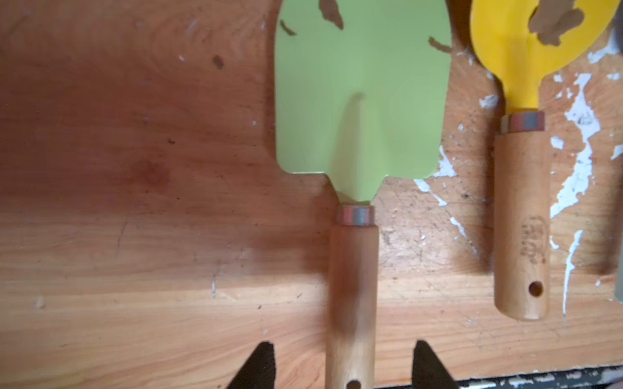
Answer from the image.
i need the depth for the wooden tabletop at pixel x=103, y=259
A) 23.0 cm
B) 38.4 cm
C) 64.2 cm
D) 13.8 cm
D
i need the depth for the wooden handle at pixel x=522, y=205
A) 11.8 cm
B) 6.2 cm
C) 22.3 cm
A
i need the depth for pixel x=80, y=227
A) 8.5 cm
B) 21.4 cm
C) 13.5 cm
C
